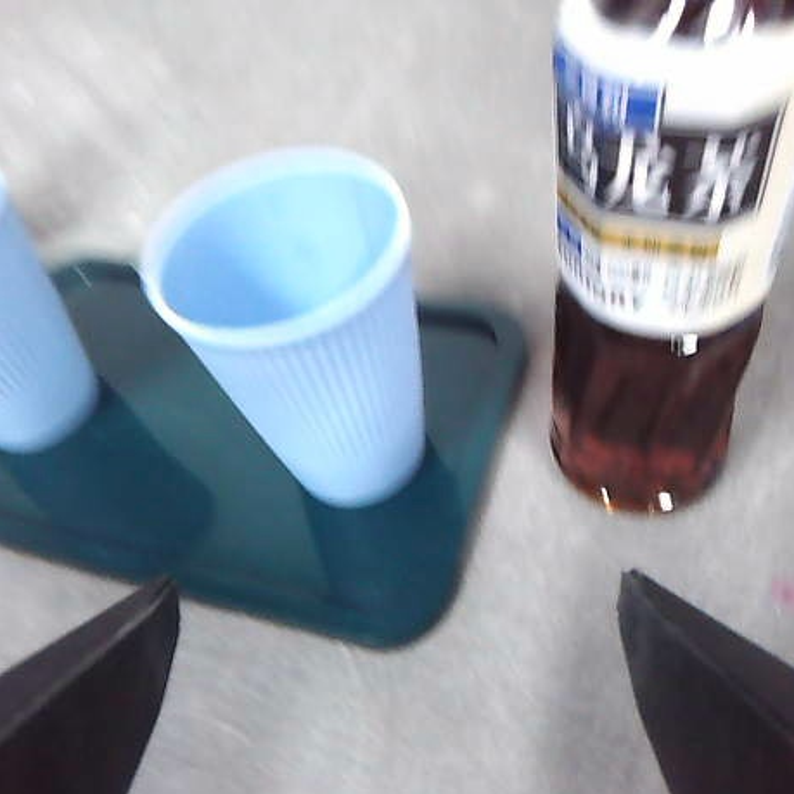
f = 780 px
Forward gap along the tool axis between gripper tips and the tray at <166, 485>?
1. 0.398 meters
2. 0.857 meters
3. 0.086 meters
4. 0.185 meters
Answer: 4
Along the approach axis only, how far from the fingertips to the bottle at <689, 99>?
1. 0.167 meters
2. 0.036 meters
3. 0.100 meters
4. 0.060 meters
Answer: 4
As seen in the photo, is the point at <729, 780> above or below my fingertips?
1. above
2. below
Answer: 2
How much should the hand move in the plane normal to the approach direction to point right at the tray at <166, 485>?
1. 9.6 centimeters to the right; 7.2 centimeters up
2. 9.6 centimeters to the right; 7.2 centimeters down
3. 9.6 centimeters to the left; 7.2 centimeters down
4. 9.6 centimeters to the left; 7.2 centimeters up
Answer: 3
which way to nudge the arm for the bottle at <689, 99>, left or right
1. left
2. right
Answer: 2
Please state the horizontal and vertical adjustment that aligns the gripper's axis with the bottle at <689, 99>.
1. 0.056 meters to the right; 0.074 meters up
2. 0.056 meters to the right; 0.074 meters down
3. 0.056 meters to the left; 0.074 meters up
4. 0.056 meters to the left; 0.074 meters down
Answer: 1
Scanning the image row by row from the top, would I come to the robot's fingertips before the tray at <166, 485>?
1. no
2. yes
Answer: 1
